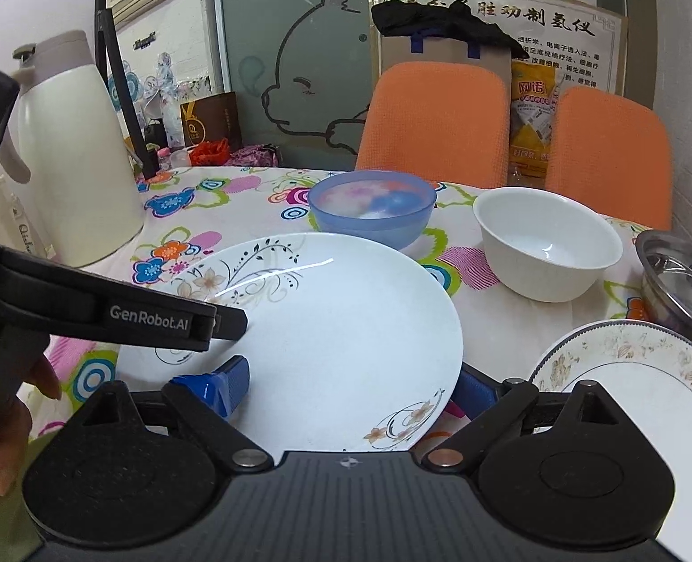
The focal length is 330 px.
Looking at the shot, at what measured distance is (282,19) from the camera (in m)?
1.132

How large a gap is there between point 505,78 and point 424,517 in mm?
1121

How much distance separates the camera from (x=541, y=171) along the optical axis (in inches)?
37.45

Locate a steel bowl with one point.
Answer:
(677, 278)

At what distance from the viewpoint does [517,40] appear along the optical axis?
0.836m

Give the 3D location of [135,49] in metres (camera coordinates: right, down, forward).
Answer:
(-1.388, -1.513, 1.462)

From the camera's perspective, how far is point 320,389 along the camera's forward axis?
14.7 centimetres

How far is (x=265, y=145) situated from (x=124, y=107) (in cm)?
105.1

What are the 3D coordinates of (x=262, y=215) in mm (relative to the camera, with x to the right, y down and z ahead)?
(-88, -69, 341)

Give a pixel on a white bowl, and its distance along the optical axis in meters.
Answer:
(548,242), 0.244 meters

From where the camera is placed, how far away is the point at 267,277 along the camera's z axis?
0.196 meters

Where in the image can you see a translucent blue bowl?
(373, 206)

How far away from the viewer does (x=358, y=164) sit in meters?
0.832

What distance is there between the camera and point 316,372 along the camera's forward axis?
0.154m

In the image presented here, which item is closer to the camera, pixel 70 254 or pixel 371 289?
pixel 371 289

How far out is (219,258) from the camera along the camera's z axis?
19.4cm

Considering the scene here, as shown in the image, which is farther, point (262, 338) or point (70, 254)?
point (70, 254)

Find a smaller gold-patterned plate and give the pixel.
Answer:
[628,390]

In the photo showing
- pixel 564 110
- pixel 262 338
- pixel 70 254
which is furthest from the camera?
pixel 564 110

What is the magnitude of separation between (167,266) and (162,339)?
208 mm

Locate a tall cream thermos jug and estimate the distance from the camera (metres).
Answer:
[78,153], 0.235 metres

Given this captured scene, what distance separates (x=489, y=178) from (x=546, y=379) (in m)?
0.652
